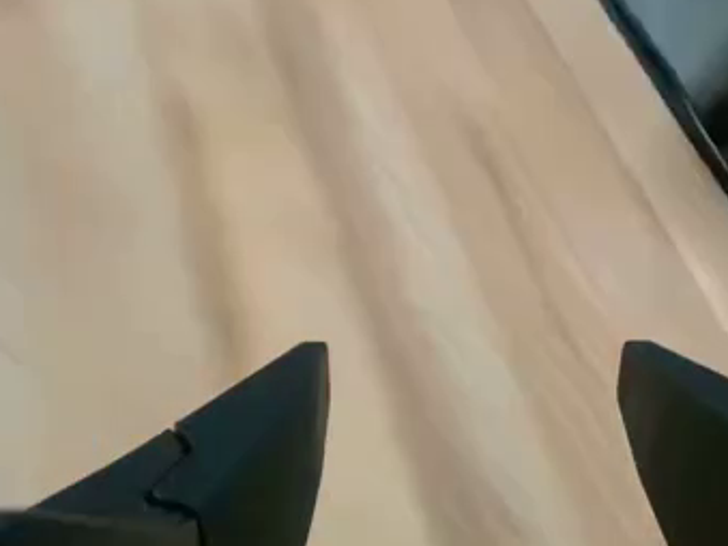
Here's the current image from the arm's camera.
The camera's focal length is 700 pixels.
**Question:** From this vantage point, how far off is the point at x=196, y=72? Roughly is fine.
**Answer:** Approximately 29 cm.

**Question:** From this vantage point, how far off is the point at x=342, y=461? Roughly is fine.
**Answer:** Approximately 22 cm.

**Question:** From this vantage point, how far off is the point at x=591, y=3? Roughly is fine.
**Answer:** Approximately 39 cm.

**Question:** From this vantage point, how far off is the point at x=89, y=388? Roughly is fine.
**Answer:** Approximately 21 cm.

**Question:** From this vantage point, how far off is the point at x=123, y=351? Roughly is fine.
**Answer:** Approximately 22 cm.

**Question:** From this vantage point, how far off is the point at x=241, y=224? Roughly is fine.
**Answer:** Approximately 26 cm.

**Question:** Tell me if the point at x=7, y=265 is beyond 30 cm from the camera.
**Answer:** No.

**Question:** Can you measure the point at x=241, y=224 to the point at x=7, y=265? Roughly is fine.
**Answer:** Approximately 8 cm.

